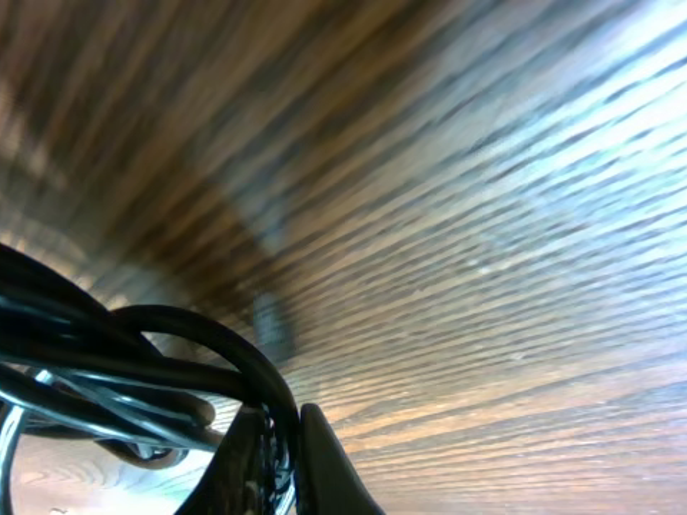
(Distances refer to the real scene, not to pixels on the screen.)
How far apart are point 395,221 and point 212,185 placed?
25mm

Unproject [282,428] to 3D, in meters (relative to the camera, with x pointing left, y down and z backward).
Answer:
(0.012, 0.032, -0.086)

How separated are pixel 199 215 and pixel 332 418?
0.084 meters

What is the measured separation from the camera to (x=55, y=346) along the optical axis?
0.068m

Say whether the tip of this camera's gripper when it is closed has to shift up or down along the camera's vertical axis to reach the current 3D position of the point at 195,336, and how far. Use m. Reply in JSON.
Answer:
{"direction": "up", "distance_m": 0.019}

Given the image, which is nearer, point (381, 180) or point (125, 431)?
point (381, 180)

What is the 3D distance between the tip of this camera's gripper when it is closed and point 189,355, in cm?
3.0

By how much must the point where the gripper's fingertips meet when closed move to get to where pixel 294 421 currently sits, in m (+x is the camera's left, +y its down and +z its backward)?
(-0.001, -0.003, 0.007)

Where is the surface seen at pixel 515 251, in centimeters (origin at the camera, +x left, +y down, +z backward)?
(-2.3, -0.1, -6.5)

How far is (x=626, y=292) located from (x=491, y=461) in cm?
9.1

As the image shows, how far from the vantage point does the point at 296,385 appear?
11.4cm

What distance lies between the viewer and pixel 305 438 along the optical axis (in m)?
0.076

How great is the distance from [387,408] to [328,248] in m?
0.064

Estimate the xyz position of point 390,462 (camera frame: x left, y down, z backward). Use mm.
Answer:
(-15, 69, -158)

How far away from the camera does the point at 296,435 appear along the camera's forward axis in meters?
0.084

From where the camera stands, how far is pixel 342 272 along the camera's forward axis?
2.90 inches

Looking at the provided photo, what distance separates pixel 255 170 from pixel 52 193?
0.033m

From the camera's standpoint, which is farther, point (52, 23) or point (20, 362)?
point (20, 362)

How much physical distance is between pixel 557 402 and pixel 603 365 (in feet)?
0.061

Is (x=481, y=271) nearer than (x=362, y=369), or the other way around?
(x=481, y=271)

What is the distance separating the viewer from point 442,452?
0.141 metres

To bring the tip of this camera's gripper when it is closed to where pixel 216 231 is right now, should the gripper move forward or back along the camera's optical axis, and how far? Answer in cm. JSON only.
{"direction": "back", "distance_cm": 2.6}

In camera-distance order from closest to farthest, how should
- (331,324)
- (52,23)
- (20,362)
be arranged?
(52,23) < (20,362) < (331,324)

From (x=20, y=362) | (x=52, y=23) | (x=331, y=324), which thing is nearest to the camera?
(x=52, y=23)

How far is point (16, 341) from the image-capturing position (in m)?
0.065

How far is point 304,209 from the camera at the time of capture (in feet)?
0.207

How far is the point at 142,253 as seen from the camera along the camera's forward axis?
0.076 m
